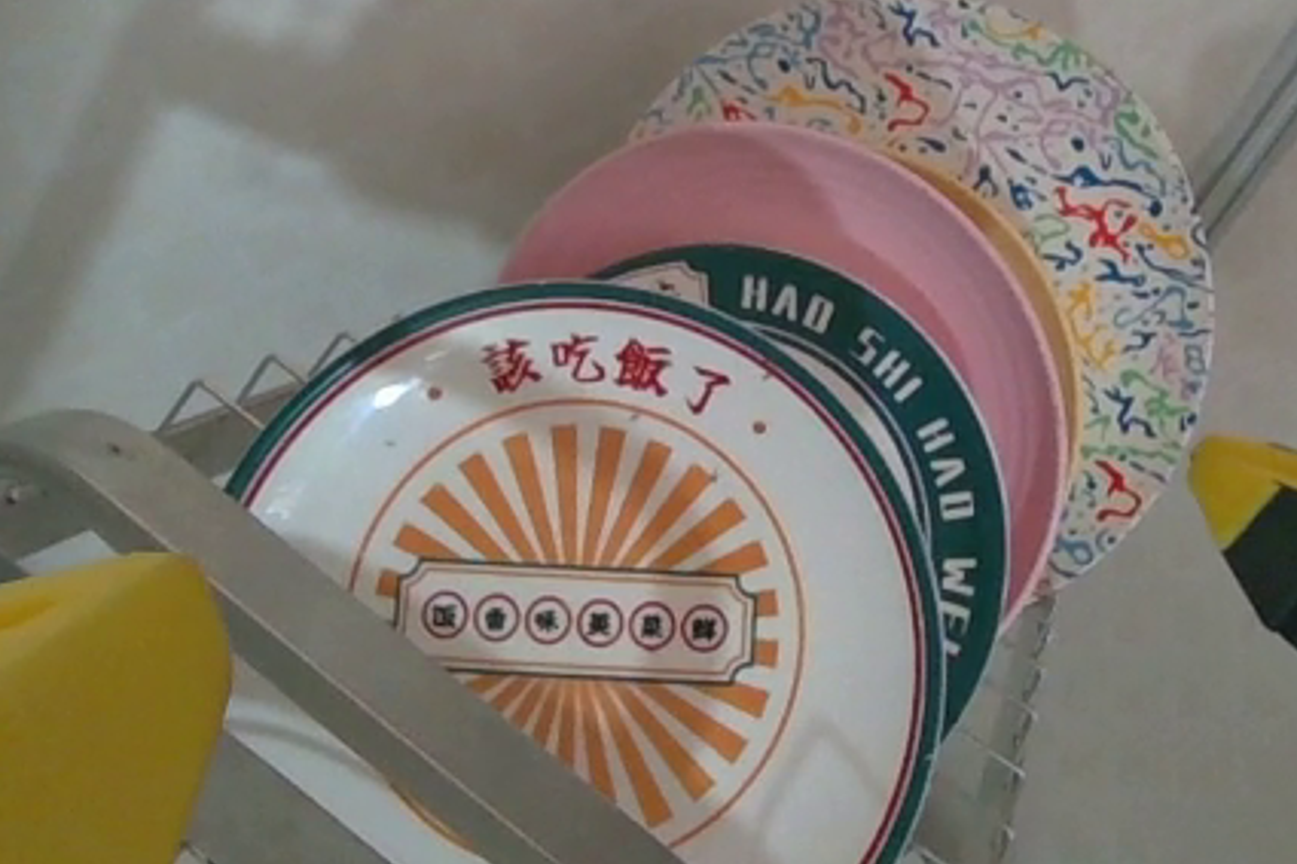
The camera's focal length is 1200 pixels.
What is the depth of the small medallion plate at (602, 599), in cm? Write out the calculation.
Real size ≈ 16.8 cm
Edges: (400, 323), (921, 799)
Apparent size = √((921 - 400)² + (799 - 323)²) = 706 px
Depth = focal length × real size / apparent size = 1200 × 16.8 / 706 = 28.6 cm
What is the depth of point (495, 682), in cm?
28.8
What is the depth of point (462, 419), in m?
0.296
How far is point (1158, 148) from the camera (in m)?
0.448
